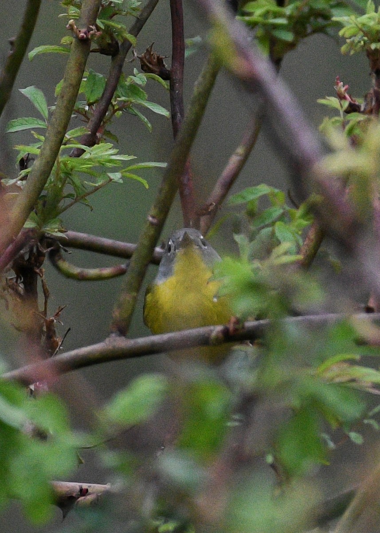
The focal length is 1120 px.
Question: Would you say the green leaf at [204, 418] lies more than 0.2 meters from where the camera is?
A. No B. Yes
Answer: B

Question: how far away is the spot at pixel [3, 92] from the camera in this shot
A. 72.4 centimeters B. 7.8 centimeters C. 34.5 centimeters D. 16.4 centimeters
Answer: A

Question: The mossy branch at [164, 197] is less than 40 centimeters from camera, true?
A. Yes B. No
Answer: B

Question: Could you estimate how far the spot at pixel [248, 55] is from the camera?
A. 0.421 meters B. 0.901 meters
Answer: A

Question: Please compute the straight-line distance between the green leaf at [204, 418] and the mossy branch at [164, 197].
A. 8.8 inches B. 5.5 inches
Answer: A

